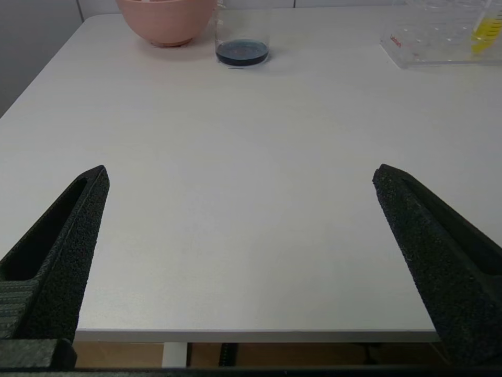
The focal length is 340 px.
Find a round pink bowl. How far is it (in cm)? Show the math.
Pixel: (168, 21)
Edges: (127, 23), (207, 23)
Size in the image = 207 − 127 = 80 px
Physical size ≈ 11.6 cm
Distance = focal length × physical size / size in the image = 340 × 11.6 / 80 = 49.3 cm
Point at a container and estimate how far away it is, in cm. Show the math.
Pixel: (242, 16)
Edges: (215, 32), (269, 33)
Size in the image = √((269 − 215)² + (33 − 32)²) = 54 px
Physical size ≈ 7.3 cm
Distance = focal length × physical size / size in the image = 340 × 7.3 / 54 = 46.0 cm
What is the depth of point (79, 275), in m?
0.092
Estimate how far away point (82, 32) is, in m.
0.568
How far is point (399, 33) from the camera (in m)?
0.462
